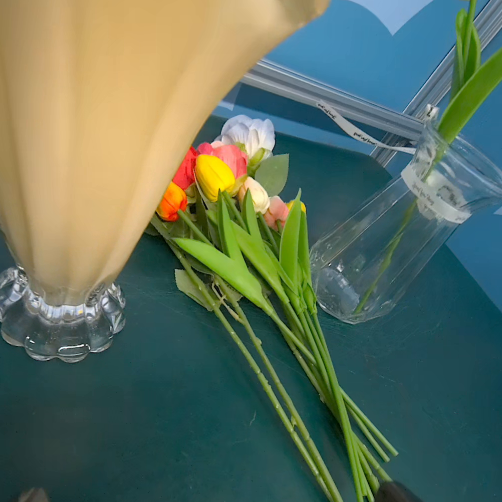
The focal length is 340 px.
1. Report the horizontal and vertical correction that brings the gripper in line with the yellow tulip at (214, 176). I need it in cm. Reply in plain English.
Adjust 0 cm right and 4 cm up.
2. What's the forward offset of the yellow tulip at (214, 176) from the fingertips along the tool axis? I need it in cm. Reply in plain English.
The yellow tulip at (214, 176): 27 cm.
